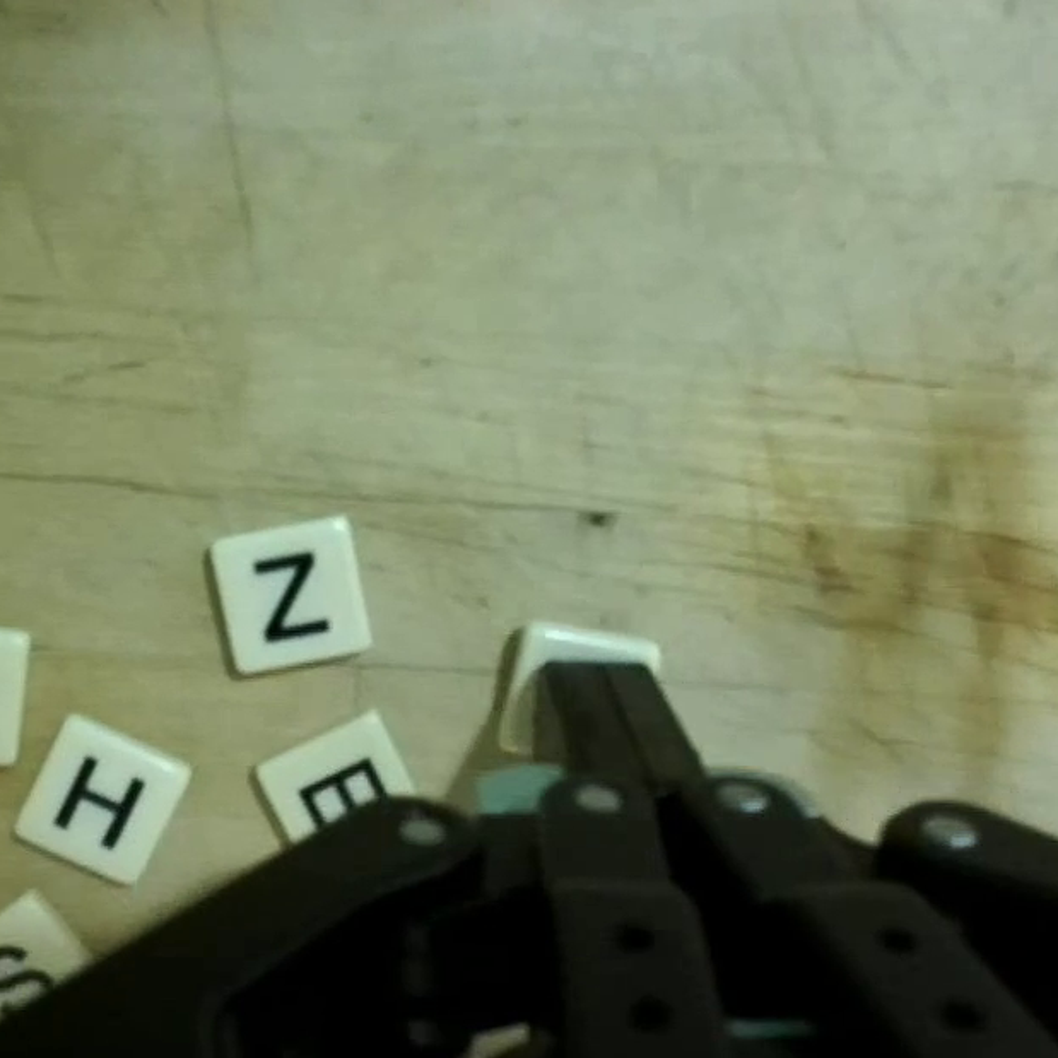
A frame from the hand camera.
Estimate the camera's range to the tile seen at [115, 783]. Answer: 17.1 cm
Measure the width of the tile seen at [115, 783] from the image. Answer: 1.9 cm
